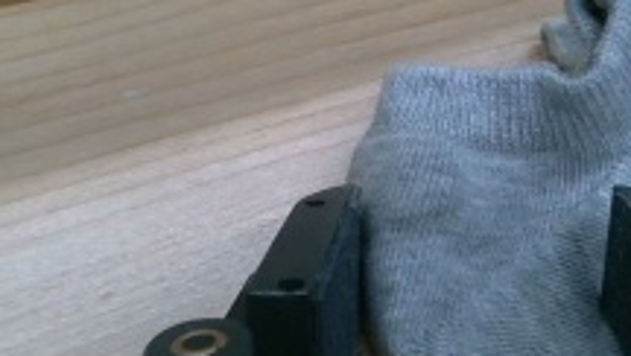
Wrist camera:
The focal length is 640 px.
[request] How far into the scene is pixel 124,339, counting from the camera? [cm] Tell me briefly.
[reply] Estimated at 10.8 cm.
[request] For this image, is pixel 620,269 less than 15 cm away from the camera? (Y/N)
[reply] Y
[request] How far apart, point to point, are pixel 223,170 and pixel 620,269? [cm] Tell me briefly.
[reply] Roughly 7.3 cm.
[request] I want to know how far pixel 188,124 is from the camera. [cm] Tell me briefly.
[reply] It's roughly 12.8 cm from the lens.
